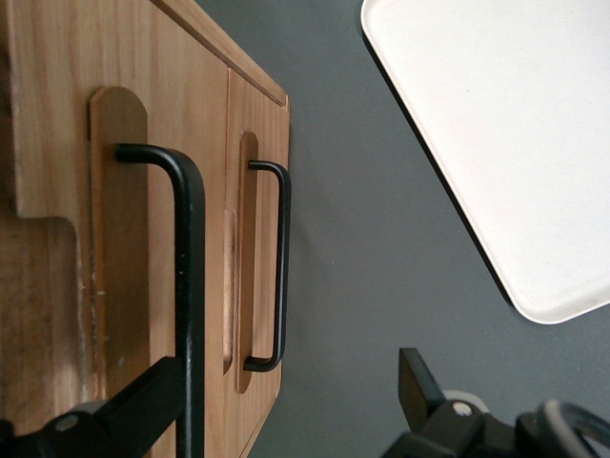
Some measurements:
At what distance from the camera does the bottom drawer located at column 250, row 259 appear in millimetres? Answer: 295
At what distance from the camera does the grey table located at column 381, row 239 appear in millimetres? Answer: 403
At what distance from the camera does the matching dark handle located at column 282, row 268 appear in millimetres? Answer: 289
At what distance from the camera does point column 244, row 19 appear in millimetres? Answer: 401
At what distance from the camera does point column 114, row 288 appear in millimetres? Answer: 147
